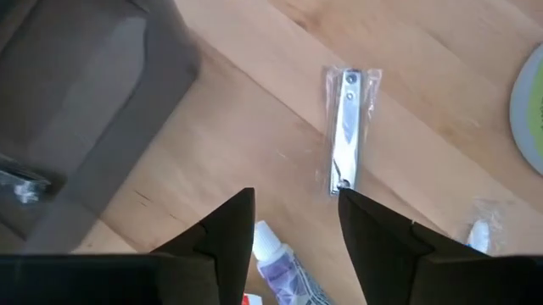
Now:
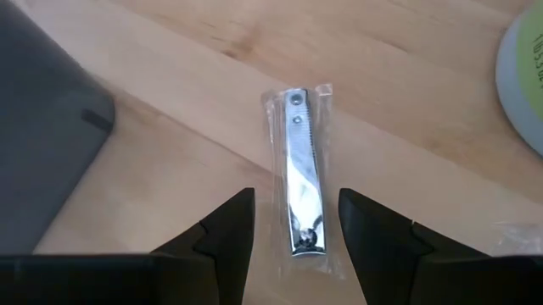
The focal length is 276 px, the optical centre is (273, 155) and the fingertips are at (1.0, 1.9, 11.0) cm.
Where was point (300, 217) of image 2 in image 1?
[340, 169]
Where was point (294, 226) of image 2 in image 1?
[334, 175]
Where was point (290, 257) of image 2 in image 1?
[328, 195]
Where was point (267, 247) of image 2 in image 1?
[311, 186]
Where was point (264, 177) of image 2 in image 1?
[314, 135]
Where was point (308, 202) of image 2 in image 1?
[347, 161]
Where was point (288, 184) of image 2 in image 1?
[335, 145]
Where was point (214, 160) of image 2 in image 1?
[276, 114]
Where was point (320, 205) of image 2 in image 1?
[355, 164]
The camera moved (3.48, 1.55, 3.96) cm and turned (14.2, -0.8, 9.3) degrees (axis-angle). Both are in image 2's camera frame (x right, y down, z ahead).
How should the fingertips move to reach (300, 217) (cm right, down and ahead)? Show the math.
In image 1: (340, 169)
Lens distortion: small
With the camera's turn undone = (340, 169) rotated by (-14.2, 0.8, -9.3) degrees = (354, 228)
Shift in x = 354 - 300 = 54 px
Pixels from centre = 354 - 273 = 81 px
Depth = (focal length * move right - pixels from centre * move ahead) / shift = (276 * 3.48 - 81 * 3.96) / 54 = (960.48 - 320.76) / 54 = 639.72 / 54 = 11.8 cm
Right of the camera = (x - centre x) * depth / focal length = (300 - 273) * 11.8 / 276 = 1.2 cm
Down from the camera = (y - centre y) * depth / focal length = (217 - 155) * 11.8 / 276 = 2.7 cm
Offset = (right, down, depth) - fingertips = (1.2, 2.7, 11.8) - (1.0, 1.9, 11.0) = (0.2, 0.8, 0.8) cm
Between the fingers? maybe
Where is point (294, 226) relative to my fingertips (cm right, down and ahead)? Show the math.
In image 1: (334, 175)
Lens distortion: small
With the camera's turn undone = (334, 175) rotated by (-14.2, 0.8, -9.3) degrees = (349, 235)
Shift in x = 349 - 294 = 55 px
Pixels from centre = 349 - 273 = 76 px
Depth = (focal length * move right - pixels from centre * move ahead) / shift = (276 * 3.48 - 76 * 3.96) / 55 = (960.48 - 300.96) / 55 = 659.52 / 55 = 12.0 cm
Right of the camera = (x - centre x) * depth / focal length = (294 - 273) * 12.0 / 276 = 0.9 cm
Down from the camera = (y - centre y) * depth / focal length = (226 - 155) * 12.0 / 276 = 3.1 cm
Offset = (right, down, depth) - fingertips = (0.9, 3.1, 12.0) - (1.0, 1.9, 11.0) = (-0.1, 1.2, 1.0) cm
Between the fingers? maybe
